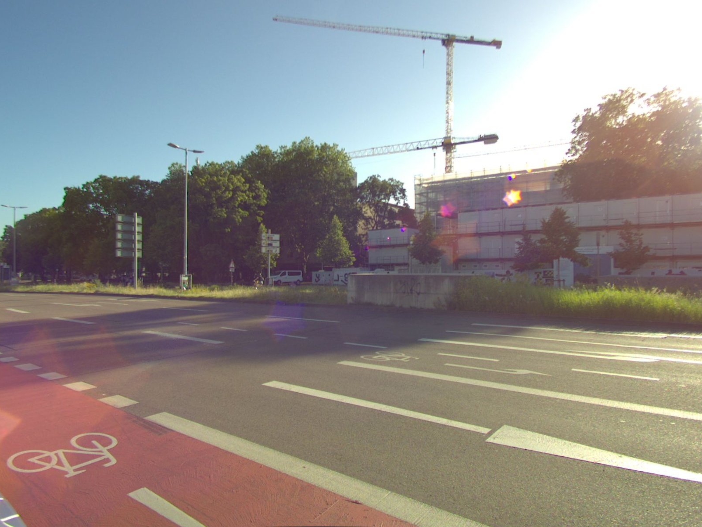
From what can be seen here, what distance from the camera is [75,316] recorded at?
532 inches

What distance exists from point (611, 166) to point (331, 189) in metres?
43.2

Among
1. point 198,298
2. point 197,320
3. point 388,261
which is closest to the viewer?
point 197,320

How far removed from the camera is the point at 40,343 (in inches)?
328

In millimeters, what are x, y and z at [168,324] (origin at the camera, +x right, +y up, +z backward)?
(-4820, -1563, -11255)

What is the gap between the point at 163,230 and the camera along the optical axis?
54.6 metres

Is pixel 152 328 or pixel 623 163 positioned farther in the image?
pixel 623 163

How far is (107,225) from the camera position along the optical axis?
3033 inches

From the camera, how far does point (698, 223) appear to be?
1583 inches

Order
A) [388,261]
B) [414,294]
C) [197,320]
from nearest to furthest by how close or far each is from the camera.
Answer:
[197,320] < [414,294] < [388,261]

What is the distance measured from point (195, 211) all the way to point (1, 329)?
51.0m

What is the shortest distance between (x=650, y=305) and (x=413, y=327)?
5674 millimetres

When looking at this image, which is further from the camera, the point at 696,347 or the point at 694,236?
the point at 694,236

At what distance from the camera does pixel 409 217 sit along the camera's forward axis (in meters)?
80.4

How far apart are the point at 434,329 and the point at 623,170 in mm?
49301

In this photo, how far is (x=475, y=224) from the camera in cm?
5126

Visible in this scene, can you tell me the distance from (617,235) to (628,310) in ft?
124

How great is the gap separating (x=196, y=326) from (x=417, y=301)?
6982 millimetres

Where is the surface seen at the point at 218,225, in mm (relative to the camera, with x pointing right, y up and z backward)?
(-17600, 4815, -56854)

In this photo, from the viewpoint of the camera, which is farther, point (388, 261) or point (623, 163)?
point (388, 261)

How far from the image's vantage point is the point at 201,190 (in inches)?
2295

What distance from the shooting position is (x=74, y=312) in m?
15.1

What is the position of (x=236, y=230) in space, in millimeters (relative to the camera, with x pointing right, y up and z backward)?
(-19277, 5328, -72153)
